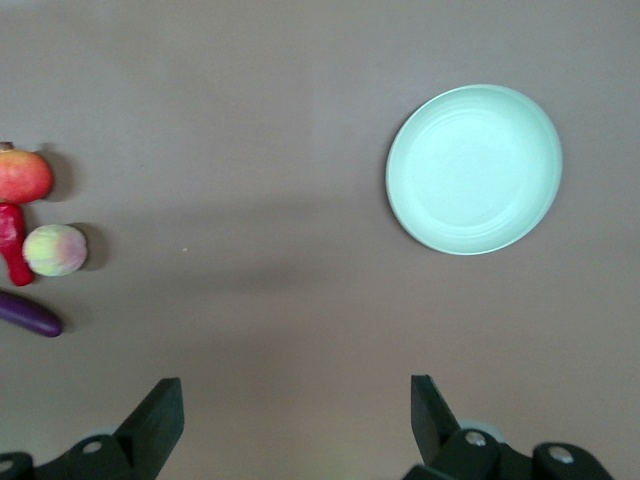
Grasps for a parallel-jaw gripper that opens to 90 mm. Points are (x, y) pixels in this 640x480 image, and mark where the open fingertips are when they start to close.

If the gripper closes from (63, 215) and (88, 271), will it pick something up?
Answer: No

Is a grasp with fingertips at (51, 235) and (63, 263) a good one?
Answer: No

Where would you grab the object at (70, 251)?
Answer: [[45, 220], [69, 277]]

